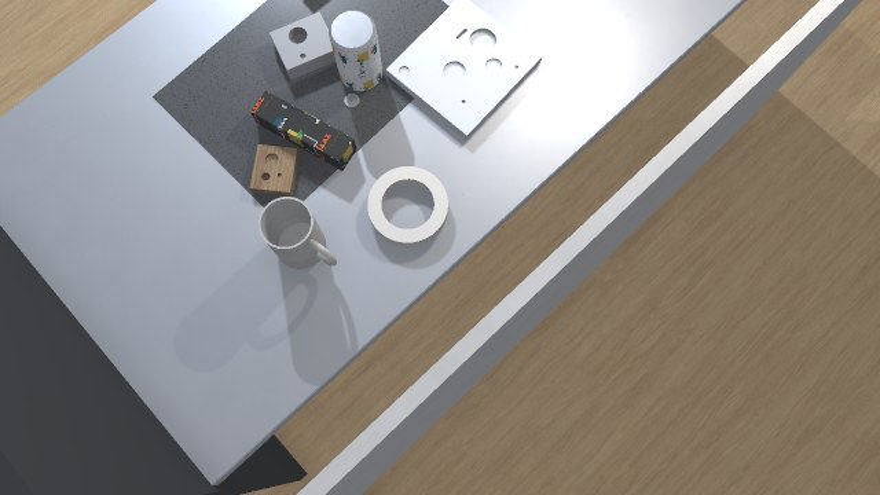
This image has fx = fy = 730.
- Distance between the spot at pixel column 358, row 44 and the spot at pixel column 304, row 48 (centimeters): 13.9
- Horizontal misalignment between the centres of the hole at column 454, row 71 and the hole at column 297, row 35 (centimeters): 24.4
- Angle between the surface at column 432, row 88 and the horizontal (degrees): 0
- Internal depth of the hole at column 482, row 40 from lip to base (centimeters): 0.8
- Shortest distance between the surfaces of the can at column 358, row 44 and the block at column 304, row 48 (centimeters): 0.7
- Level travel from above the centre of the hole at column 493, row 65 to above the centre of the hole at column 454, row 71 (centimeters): 6.1
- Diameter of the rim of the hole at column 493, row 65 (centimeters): 2.5
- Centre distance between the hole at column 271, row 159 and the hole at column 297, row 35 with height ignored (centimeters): 19.9
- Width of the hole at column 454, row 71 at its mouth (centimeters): 3.5
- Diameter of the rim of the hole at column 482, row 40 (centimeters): 4.1
